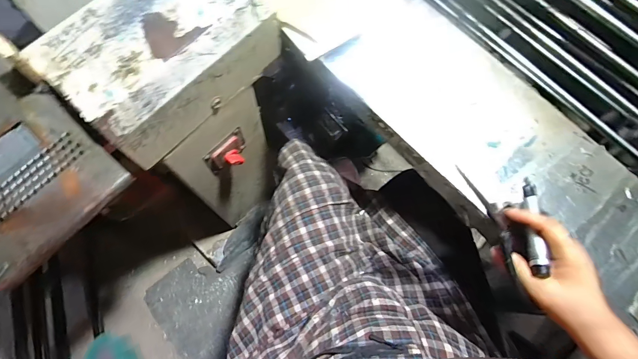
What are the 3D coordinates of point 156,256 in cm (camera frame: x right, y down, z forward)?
(-55.4, 26.1, 112.3)

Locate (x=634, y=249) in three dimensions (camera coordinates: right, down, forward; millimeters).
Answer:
(419, 93, 466)

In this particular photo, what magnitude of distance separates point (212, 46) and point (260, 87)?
2.443 ft

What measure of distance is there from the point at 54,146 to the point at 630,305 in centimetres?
77.4

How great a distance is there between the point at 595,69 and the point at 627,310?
0.527 meters

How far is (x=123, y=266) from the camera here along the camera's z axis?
1075 mm

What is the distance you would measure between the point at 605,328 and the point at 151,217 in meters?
1.145

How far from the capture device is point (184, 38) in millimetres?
449

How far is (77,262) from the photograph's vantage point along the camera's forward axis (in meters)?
1.003

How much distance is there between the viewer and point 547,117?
511 millimetres

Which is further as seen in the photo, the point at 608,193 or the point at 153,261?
the point at 153,261

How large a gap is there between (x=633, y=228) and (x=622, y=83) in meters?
0.396

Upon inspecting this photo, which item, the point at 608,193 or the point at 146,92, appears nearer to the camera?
the point at 146,92

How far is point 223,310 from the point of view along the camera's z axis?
3.423 feet

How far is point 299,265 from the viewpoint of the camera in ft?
1.771

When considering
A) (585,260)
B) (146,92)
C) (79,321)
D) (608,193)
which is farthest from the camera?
(79,321)

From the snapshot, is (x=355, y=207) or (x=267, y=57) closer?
(x=267, y=57)

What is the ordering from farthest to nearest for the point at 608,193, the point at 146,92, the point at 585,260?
1. the point at 608,193
2. the point at 146,92
3. the point at 585,260

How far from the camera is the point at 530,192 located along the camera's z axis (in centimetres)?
41.0

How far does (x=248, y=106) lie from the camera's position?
2.079 feet

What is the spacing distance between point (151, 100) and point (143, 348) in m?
0.886

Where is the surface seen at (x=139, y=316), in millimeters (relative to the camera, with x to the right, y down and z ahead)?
(-563, 428, 1030)

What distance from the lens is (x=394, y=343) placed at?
433 mm
